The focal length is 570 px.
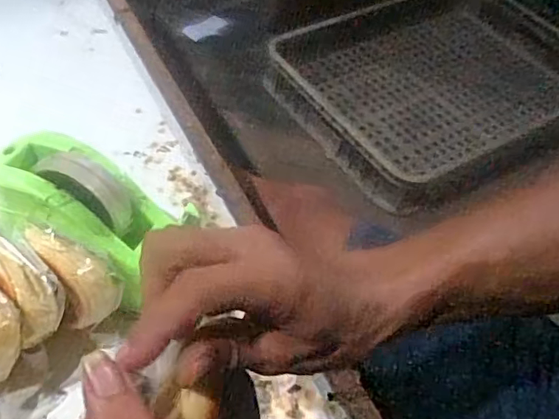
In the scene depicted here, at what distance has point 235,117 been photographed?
1051mm

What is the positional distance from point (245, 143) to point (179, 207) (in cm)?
47.4

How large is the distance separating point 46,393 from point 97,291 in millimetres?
89

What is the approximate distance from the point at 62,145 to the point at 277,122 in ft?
2.06

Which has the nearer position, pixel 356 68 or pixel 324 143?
pixel 324 143

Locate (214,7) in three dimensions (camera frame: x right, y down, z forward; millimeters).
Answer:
(-159, -493, 1346)

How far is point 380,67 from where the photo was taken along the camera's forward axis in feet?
3.92

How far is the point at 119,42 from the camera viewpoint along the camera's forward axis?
0.71m

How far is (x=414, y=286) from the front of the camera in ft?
1.01

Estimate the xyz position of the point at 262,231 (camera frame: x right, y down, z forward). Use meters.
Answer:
(-0.008, 0.010, 0.266)

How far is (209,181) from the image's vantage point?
1.923ft

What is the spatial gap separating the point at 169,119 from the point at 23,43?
0.771ft

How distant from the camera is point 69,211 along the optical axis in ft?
1.39

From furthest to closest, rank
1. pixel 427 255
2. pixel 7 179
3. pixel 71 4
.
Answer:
pixel 71 4 → pixel 7 179 → pixel 427 255

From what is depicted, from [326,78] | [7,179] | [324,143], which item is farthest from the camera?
[326,78]

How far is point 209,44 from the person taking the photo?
3.794ft

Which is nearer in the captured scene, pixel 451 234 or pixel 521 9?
pixel 451 234

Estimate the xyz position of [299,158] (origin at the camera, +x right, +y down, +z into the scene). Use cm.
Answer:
(3.4, -9.1, 100.7)

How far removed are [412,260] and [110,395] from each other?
0.18 m

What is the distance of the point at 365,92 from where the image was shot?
1139 millimetres

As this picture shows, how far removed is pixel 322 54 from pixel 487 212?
0.89 m

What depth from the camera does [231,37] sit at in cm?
115.9

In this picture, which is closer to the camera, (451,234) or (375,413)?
(451,234)
